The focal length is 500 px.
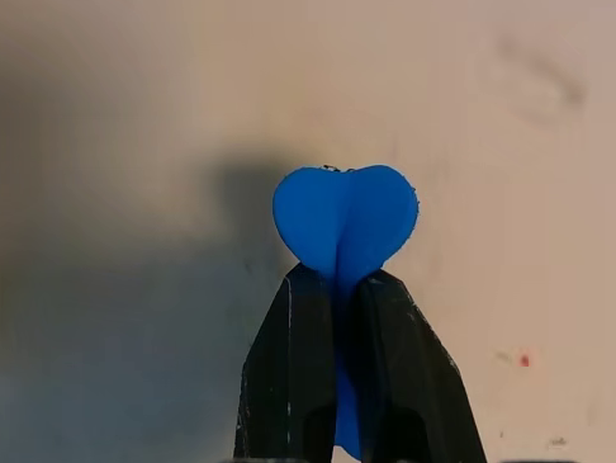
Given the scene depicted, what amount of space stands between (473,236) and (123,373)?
11.0 cm

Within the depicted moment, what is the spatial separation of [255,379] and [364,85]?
10.5 cm

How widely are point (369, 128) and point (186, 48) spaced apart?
0.204 ft

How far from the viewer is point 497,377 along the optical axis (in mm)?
145

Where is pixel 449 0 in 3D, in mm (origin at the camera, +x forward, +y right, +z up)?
(163, 45, 74)

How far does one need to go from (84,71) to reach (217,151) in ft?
0.16

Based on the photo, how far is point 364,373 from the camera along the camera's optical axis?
9.7 centimetres

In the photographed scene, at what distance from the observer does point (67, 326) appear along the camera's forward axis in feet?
0.47

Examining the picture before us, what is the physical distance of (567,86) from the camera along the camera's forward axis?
16.1 centimetres

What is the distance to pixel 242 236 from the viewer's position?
148mm

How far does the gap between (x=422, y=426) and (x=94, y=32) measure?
5.83 inches

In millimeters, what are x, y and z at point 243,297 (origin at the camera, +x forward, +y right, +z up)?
(145, -19, -19)

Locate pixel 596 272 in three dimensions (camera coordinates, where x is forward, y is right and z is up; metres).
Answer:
(0.152, 0.087, -0.012)

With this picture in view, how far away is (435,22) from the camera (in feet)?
0.53

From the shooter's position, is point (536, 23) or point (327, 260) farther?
point (536, 23)

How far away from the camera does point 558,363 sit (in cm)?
14.6

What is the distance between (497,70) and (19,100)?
14.9 cm

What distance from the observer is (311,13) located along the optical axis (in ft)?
0.53

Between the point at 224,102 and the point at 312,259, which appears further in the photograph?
the point at 224,102

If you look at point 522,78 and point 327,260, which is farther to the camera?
point 522,78

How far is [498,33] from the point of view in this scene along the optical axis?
162mm
